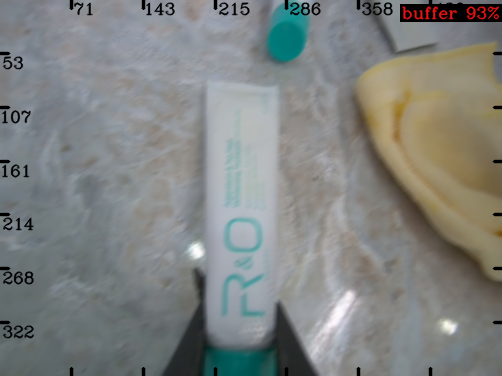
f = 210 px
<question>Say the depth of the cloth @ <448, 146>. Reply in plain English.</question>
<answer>I'd say 13.9 centimetres.</answer>
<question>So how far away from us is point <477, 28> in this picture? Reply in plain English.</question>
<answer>Approximately 21.1 centimetres.</answer>
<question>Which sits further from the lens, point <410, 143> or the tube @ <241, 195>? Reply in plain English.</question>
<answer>That's point <410, 143>.</answer>
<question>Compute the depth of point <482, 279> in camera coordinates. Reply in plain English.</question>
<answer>13.8 centimetres.</answer>
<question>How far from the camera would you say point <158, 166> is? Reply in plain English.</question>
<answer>12.6 centimetres from the camera.</answer>
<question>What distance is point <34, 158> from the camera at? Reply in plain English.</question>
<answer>Looks like 11.7 centimetres.</answer>
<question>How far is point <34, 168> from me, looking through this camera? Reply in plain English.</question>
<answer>About 11.6 centimetres.</answer>
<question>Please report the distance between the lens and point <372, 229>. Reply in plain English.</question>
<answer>Roughly 13.6 centimetres from the viewpoint.</answer>
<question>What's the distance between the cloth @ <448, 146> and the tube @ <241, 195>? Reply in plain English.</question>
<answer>I'd say 13.9 centimetres.</answer>
